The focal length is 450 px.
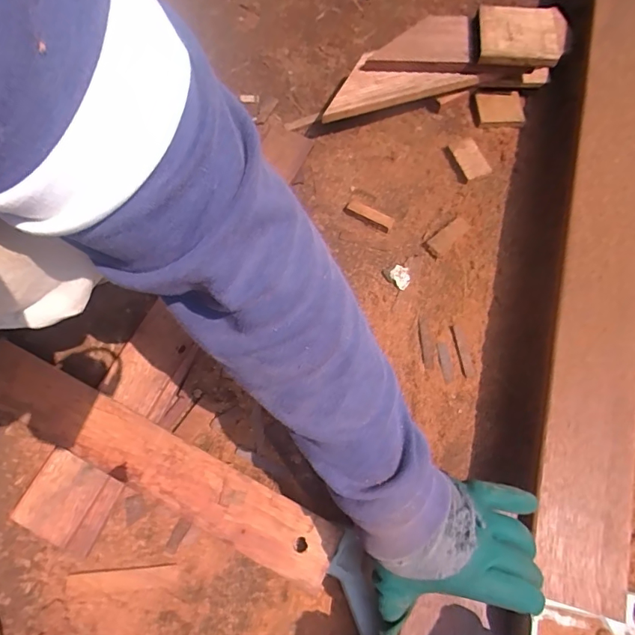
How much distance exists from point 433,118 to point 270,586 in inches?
25.67

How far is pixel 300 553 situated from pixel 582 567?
25.6 cm

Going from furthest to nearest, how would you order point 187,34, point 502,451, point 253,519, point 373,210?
point 373,210 → point 502,451 → point 253,519 → point 187,34

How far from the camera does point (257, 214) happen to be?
211 mm

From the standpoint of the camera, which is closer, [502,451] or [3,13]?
[3,13]

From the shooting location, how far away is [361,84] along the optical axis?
2.004 feet

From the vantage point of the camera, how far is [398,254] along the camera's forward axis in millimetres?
585

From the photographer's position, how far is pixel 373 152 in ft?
2.117

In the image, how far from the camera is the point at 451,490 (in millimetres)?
362

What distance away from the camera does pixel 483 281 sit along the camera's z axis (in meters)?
0.579

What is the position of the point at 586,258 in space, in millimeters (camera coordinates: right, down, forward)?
(302, -66, 499)

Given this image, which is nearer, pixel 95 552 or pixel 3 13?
pixel 3 13

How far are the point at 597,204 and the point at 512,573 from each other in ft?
1.347

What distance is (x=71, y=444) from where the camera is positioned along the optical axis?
0.461 m

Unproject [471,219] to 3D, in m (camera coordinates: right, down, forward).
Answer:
(0.212, -0.135, 0.613)

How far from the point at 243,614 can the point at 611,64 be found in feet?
2.664

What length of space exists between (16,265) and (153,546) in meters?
0.364

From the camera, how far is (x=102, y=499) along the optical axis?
46.5 cm

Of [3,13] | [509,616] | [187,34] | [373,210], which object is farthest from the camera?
[373,210]

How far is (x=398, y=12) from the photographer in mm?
710

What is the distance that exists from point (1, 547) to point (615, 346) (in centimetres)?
67.5

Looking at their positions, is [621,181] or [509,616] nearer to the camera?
[509,616]

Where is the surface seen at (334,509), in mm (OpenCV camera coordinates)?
(18, 207, 481)
